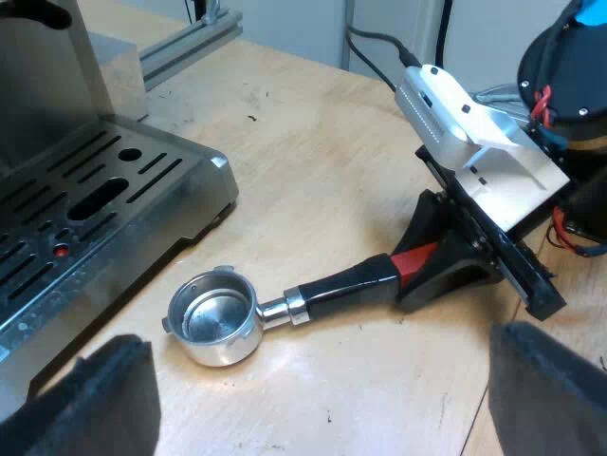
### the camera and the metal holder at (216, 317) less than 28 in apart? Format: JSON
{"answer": true}

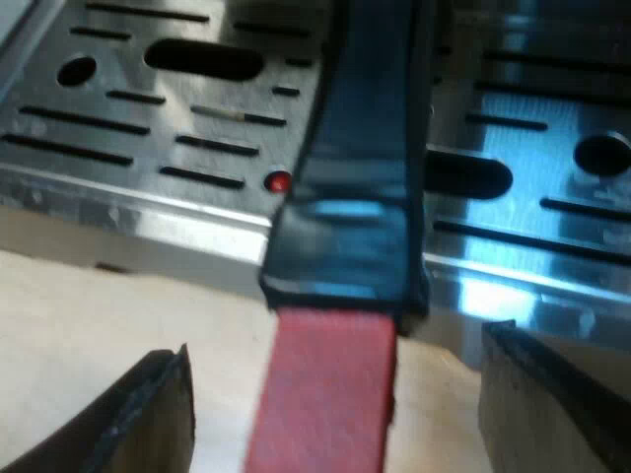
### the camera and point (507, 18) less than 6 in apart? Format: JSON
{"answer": false}

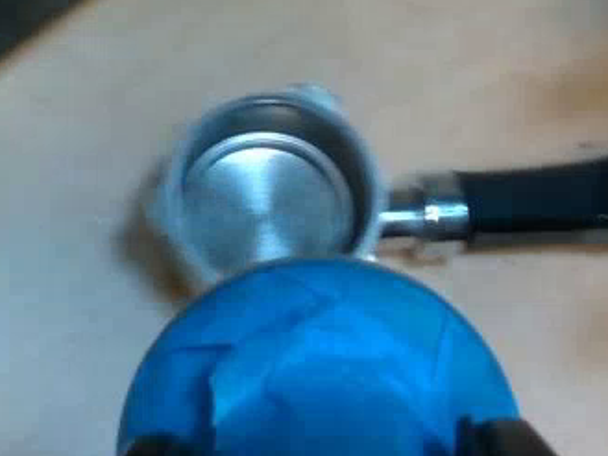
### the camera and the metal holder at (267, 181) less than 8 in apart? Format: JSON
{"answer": false}

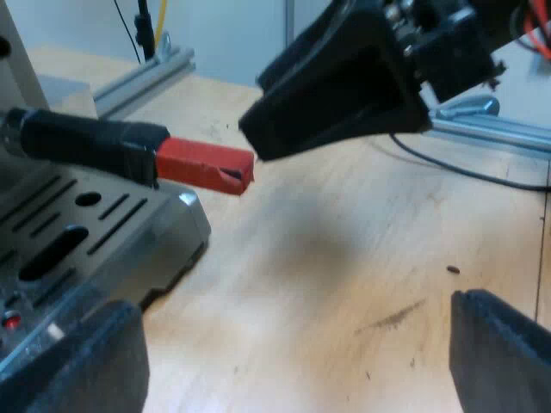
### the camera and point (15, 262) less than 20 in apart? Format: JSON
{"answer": true}

